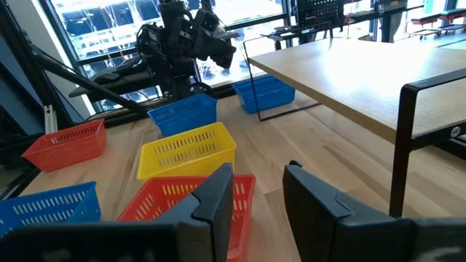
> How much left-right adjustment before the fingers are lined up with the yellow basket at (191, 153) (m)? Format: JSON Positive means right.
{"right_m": -0.099}
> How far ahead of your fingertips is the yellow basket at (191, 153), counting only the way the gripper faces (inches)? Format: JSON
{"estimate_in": 12.4}
